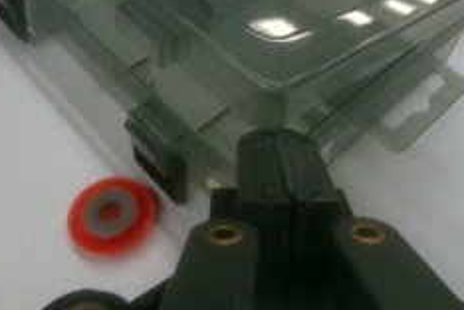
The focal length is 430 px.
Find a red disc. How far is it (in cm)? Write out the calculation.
Location: (116, 205)
Endpoints: (70, 215), (155, 215)
Size in pixels = 155 - 70 = 85 px
Real size ~ 3.0 cm
Distance = focal length * real size / size in pixels = 430 * 3.0 / 85 = 15.2 cm
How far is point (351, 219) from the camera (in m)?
0.07
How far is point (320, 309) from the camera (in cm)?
8.0
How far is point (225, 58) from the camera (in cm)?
10.1
